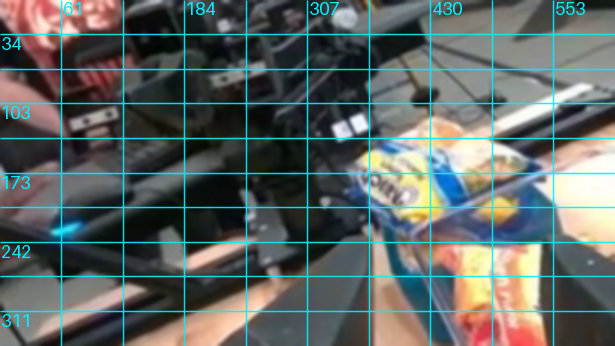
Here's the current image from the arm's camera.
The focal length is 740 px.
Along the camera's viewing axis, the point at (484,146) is 21.5 inches out.
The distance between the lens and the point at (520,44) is 183.4 inches.
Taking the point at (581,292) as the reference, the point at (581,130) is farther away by 27.2 inches.
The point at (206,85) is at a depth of 24.0 inches.
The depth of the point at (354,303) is 3.3 inches.
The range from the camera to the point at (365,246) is 4.0 inches.
